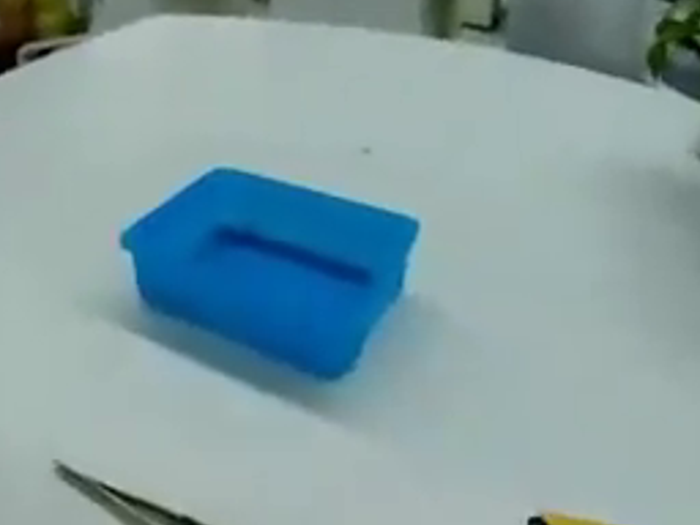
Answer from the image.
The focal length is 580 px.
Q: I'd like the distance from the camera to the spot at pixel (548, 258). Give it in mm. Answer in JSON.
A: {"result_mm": 460}
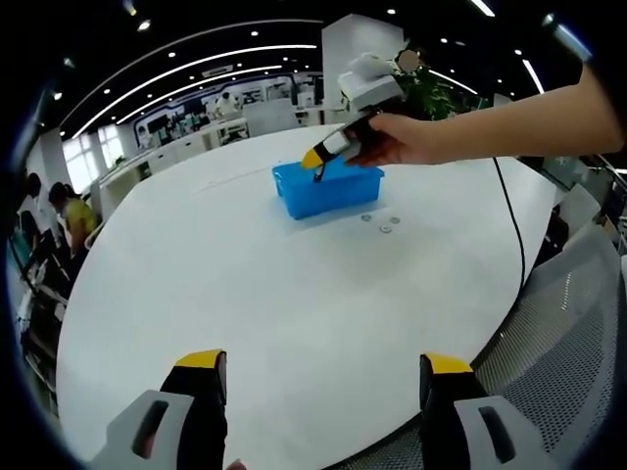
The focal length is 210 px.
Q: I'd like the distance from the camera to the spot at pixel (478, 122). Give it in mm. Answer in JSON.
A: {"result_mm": 139}
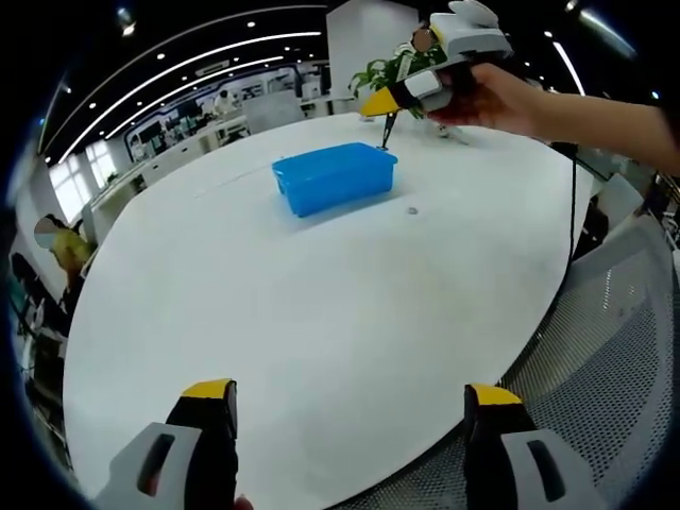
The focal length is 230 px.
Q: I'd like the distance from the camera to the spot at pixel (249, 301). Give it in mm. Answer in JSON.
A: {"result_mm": 204}
